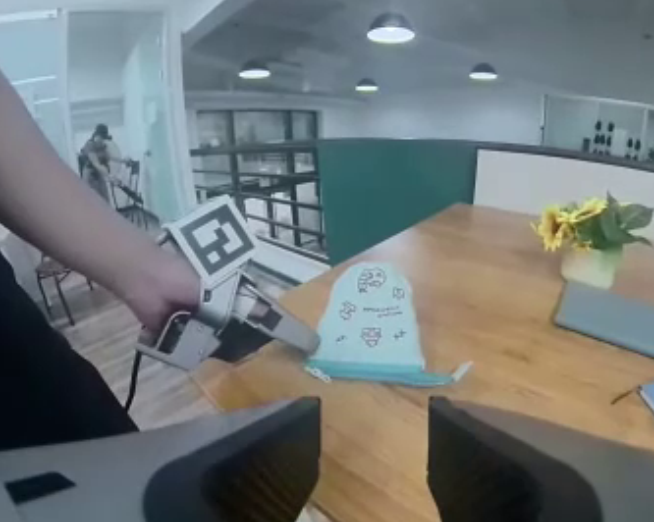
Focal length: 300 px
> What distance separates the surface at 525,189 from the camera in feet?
Approximately 2.7 feet
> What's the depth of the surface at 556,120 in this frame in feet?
Approximately 13.9 feet
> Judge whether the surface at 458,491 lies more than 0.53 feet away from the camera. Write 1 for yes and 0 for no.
0
